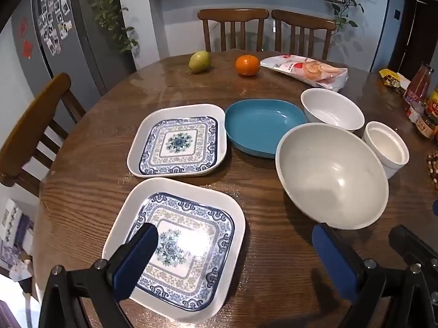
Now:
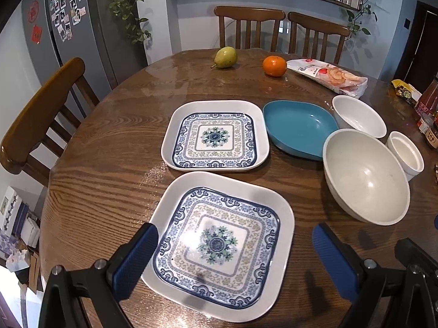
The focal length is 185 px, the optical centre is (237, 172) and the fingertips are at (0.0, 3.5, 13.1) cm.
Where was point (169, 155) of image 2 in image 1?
[136, 163]
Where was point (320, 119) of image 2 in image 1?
[288, 115]
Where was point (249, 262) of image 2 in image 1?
[201, 265]
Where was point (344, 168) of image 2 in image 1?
[311, 166]
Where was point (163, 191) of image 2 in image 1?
[126, 198]
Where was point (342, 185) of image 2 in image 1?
[307, 185]
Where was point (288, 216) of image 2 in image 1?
[240, 219]
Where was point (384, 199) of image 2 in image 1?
[359, 197]
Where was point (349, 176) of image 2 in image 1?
[318, 174]
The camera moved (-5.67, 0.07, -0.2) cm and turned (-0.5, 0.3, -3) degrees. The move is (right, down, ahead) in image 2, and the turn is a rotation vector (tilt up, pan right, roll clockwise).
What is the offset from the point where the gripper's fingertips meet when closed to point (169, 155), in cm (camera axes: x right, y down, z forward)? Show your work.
Same point in image 1: (136, 163)
Lens distortion: too large to triangulate
Depth ≈ 25.5 cm
Right of the camera ≈ -9.9 cm
Down from the camera ≈ -2.5 cm
From the fingertips = (right, down, depth) − fingertips = (-9.9, -2.5, 25.5) − (0.0, 3.5, 13.1) = (-9.9, -6.0, 12.4) cm
Is that point where the fingertips would close? no
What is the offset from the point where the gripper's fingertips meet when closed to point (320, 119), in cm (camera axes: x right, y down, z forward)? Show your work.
Same point in image 1: (288, 115)
Lens distortion: too large to triangulate
Depth ≈ 30.6 cm
Right of the camera ≈ 15.1 cm
Down from the camera ≈ -9.7 cm
From the fingertips = (right, down, depth) − fingertips = (15.1, -9.7, 30.6) − (0.0, 3.5, 13.1) = (15.1, -13.2, 17.5) cm
Is that point where the fingertips would close? no
